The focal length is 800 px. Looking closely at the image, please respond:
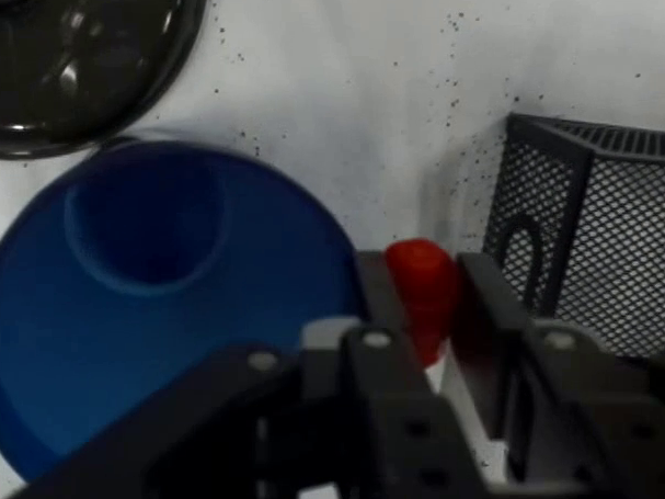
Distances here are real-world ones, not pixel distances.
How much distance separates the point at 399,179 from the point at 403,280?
0.131 metres

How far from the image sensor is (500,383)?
145 mm

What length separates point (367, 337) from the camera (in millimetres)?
130

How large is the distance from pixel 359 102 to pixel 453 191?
0.049 m

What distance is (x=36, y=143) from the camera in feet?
0.838

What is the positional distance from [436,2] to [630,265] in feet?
0.434

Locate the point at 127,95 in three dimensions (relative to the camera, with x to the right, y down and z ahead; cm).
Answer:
(-6.7, -5.0, 25.6)

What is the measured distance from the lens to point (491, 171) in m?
0.297

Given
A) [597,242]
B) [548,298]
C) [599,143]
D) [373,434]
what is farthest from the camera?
[597,242]

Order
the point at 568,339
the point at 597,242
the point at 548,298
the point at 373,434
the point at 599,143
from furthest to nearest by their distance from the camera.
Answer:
the point at 597,242
the point at 599,143
the point at 548,298
the point at 568,339
the point at 373,434

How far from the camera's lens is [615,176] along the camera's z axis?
30.9 cm

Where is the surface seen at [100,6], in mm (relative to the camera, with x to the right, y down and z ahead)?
(-73, -76, 245)

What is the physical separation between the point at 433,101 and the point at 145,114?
100 mm

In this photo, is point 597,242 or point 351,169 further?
point 597,242

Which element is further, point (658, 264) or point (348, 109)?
point (658, 264)

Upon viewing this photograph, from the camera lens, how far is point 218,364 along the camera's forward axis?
12.0cm

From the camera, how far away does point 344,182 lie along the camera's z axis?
0.939 ft

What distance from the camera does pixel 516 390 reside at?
0.454ft

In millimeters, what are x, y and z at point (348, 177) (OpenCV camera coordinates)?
(6, -26, 286)

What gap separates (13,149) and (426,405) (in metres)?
0.196

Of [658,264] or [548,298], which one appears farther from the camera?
[658,264]

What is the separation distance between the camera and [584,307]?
1.072 feet

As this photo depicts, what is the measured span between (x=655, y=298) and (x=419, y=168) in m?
0.117
